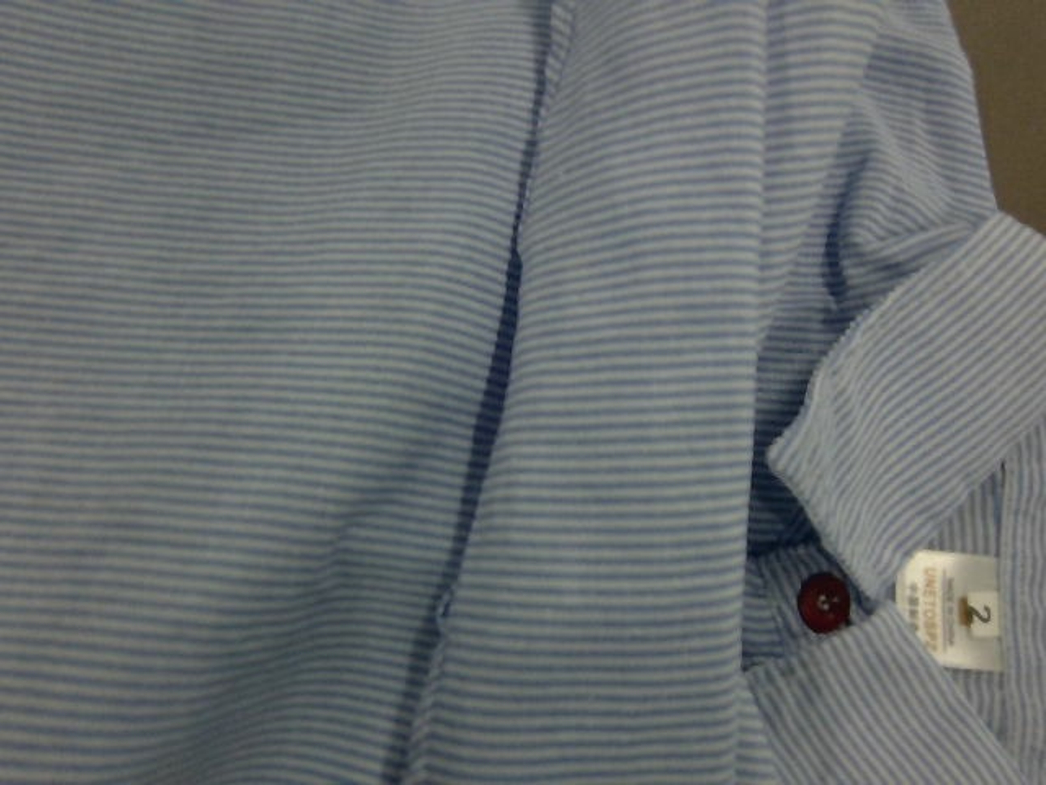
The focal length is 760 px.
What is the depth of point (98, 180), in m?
0.166
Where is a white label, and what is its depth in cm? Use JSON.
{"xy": [948, 599], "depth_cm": 17.2}
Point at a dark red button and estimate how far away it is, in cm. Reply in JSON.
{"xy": [824, 602], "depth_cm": 16.3}
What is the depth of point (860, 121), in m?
0.189
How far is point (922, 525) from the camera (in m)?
0.164
